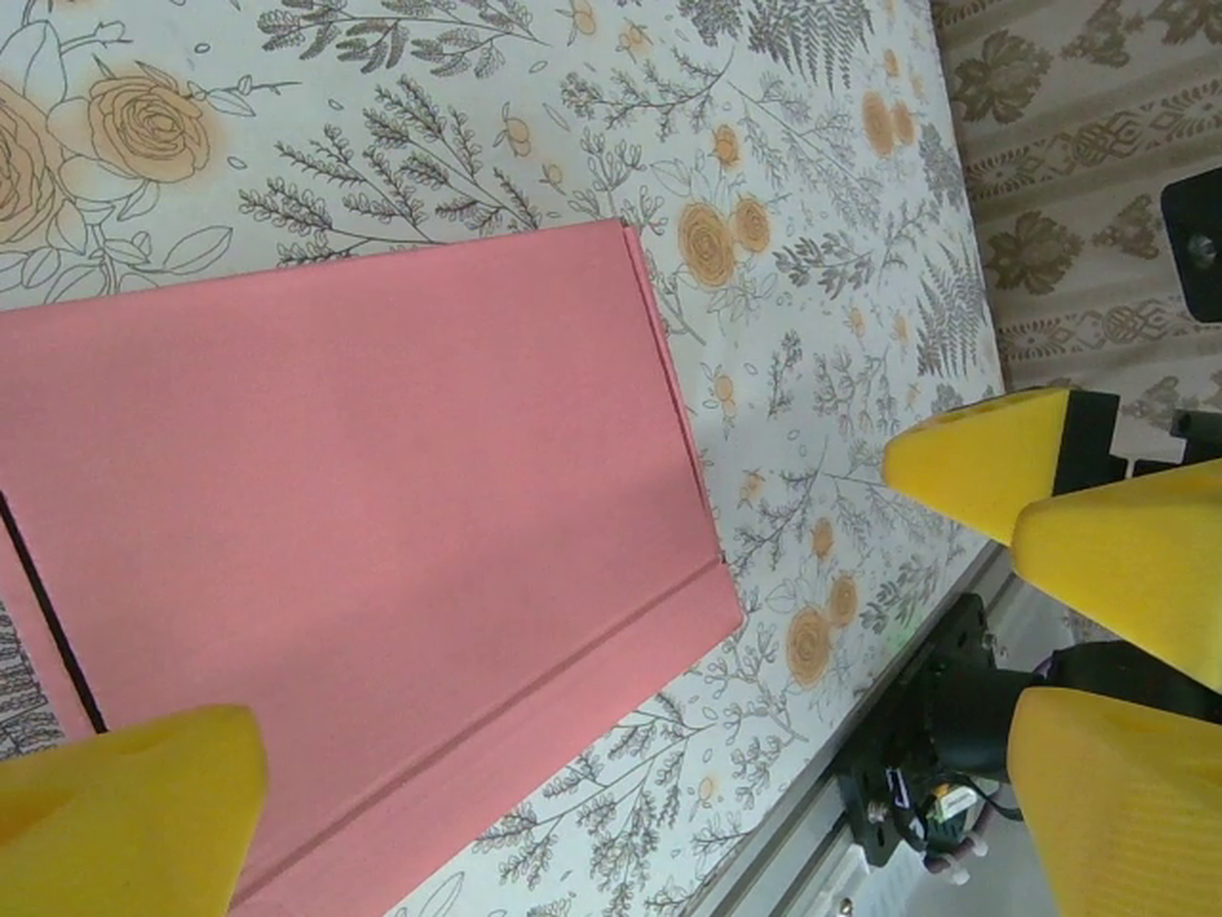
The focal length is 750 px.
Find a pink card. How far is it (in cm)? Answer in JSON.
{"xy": [375, 501], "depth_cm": 18.8}
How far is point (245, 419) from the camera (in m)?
0.166
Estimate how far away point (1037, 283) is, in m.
0.610
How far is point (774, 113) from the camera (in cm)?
38.8
